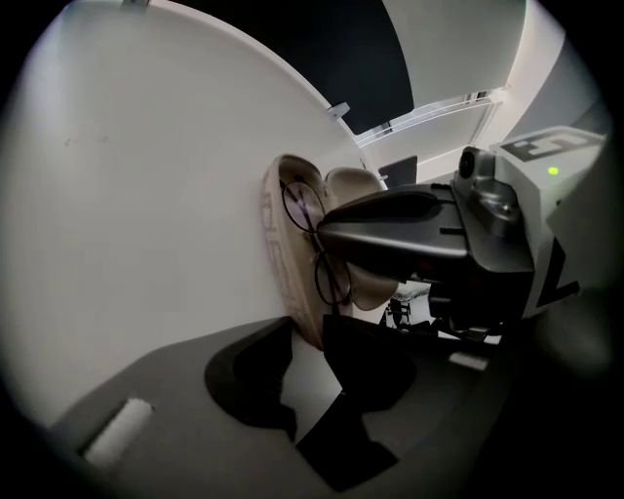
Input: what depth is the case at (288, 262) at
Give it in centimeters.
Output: around 9.5 cm
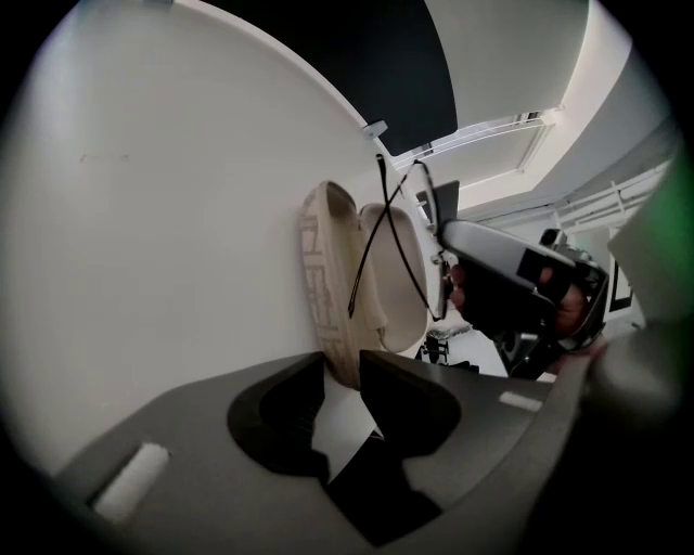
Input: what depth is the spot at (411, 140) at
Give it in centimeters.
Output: around 39.9 cm
